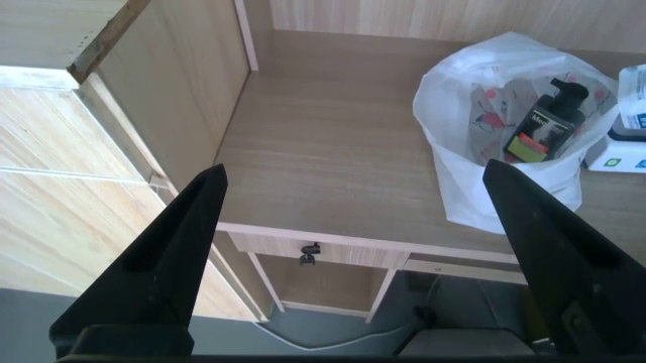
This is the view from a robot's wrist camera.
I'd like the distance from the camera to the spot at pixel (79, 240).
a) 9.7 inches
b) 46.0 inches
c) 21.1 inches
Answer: c
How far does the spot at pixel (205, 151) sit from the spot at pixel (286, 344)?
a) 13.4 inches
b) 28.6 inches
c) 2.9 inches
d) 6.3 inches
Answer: b
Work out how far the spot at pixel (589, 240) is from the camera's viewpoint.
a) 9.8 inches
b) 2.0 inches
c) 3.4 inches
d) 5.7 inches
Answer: c
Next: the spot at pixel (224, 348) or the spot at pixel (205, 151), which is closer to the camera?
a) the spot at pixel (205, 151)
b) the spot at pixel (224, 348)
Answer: a
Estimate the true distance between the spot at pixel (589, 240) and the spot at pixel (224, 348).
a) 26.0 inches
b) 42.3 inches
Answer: b
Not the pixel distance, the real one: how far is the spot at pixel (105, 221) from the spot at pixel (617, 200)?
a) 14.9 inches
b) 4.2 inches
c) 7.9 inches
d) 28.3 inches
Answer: d
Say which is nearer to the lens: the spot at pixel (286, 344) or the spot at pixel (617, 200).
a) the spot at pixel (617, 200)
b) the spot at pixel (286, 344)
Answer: a
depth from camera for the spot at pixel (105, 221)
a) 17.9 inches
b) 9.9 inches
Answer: a
